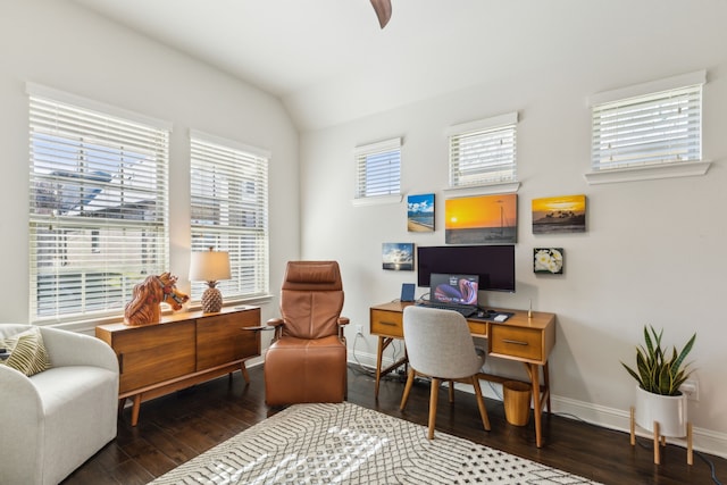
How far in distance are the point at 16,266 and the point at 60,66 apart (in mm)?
1476

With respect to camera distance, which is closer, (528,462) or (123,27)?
(528,462)

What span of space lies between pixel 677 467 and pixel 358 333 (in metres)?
2.67

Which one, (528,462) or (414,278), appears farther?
(414,278)

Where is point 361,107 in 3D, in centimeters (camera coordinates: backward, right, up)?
(-375, -2, 149)

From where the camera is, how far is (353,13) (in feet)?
8.70

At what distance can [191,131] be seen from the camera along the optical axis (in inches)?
128

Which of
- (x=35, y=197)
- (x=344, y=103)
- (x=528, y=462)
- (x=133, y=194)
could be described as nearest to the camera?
(x=528, y=462)

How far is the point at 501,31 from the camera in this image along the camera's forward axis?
267 centimetres

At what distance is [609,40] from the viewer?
2.46 metres

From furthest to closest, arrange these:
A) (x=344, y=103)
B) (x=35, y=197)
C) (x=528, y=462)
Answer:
(x=344, y=103), (x=35, y=197), (x=528, y=462)

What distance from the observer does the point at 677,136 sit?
233 cm

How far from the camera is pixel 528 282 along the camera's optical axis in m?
2.83

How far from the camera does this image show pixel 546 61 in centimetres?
272

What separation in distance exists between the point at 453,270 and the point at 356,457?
5.43 feet

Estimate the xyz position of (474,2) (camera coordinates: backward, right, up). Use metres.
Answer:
(-2.50, 0.81, 1.76)

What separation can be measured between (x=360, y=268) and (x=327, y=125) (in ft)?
5.84

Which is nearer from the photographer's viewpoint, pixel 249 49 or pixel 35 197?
pixel 35 197

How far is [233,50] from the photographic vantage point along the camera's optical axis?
3178 mm

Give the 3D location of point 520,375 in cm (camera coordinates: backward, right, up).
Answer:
(-283, 131, -110)

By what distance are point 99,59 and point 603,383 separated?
181 inches

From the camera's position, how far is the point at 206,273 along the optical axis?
3025 mm

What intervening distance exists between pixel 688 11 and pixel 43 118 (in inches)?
174
